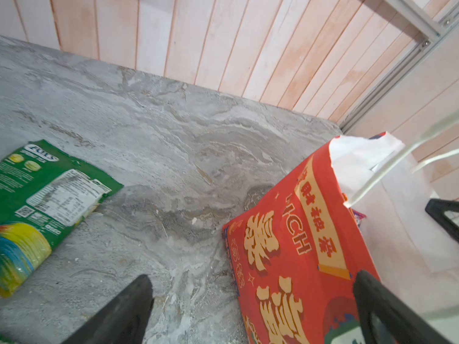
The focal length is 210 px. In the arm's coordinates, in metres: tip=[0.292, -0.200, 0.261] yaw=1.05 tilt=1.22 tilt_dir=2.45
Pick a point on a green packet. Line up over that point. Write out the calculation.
Green packet: at (37, 193)
Going straight down, the gripper lands at: (169, 332)
Error right in the picture ~ -0.203 m
Error up in the picture ~ 0.130 m
Picture right, in the arm's axes = (cos(yaw), sin(yaw)) = (cos(1.05), sin(1.05)) = (0.498, 0.867)
Picture up, in the arm's axes = (-sin(yaw), cos(yaw)) = (-0.867, 0.498)
Move = error right * picture right + error up * picture up = -0.203 * (0.498, 0.867) + 0.130 * (-0.867, 0.498) = (-0.214, -0.111) m
New position = tip + move = (0.292, -0.200) + (-0.214, -0.111) = (0.078, -0.311) m
Distance to move = sqrt((-0.214)**2 + (-0.111)**2) = 0.241 m
Lined up before the move (within 0.02 m)? 0.241 >= 0.02, so no
